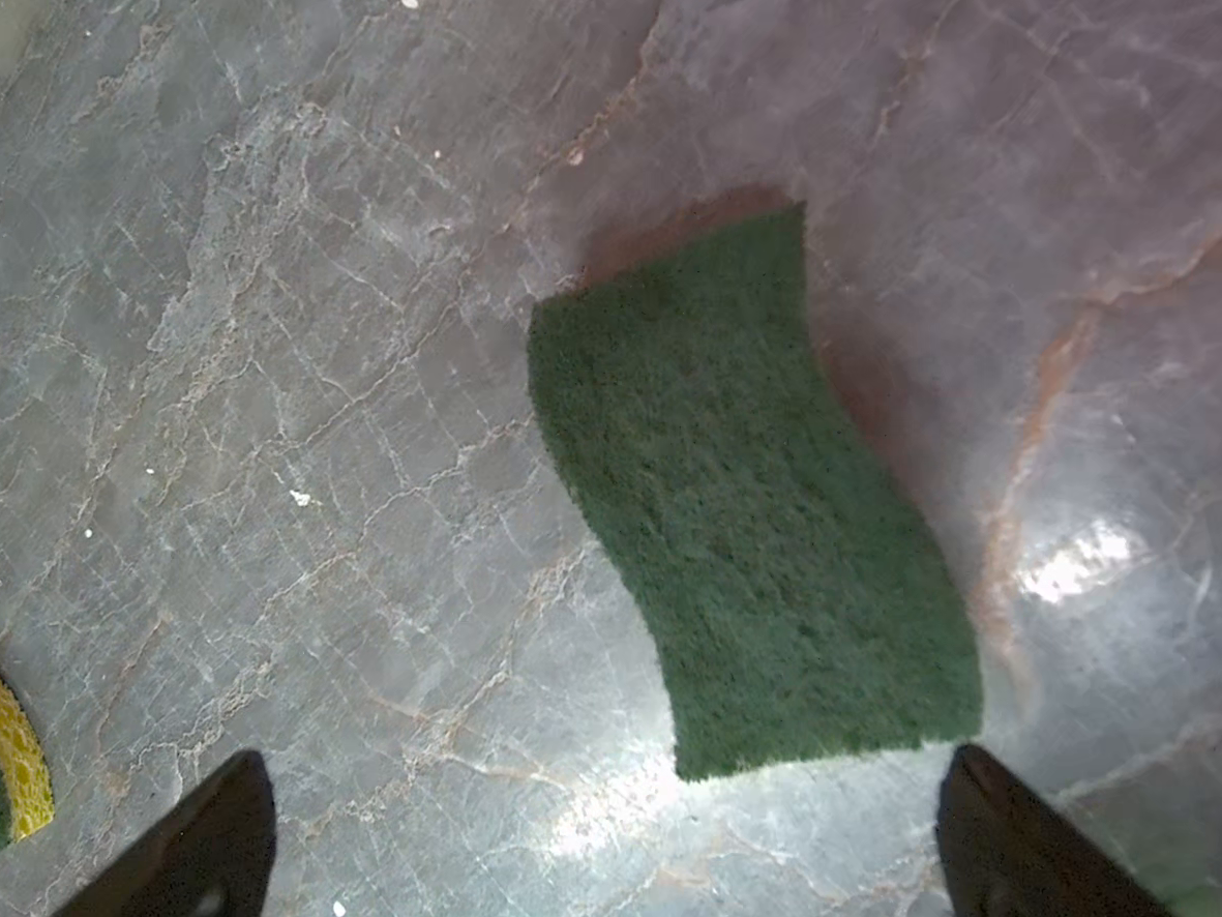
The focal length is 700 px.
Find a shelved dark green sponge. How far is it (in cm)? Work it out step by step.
Position in the image: (771, 550)
Edge pixels: (618, 573), (881, 467)
Span in the image = sqrt((881 - 618)**2 + (573 - 467)**2) = 284 px
True span ~ 6.1 cm
Distance = focal length * true span / span in the image = 700 * 6.1 / 284 = 15.0 cm
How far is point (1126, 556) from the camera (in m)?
0.15
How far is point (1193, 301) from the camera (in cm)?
14.2
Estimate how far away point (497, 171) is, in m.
0.19
